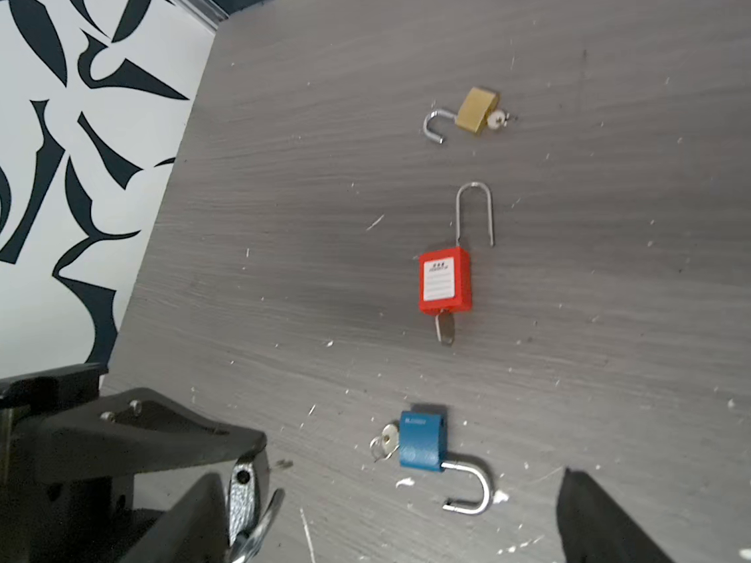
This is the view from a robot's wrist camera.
<question>If the photo is rotated 90 degrees clockwise, which ends up farther right: the blue padlock at x=421, y=441 or the red padlock at x=443, y=267?
(A) the red padlock (B) the blue padlock</question>
<answer>A</answer>
<question>In top-left-origin pixel coordinates, is the y of the red padlock at x=443, y=267 minus the y of the blue padlock at x=421, y=441 positive or negative?
(A) positive (B) negative</question>
<answer>B</answer>
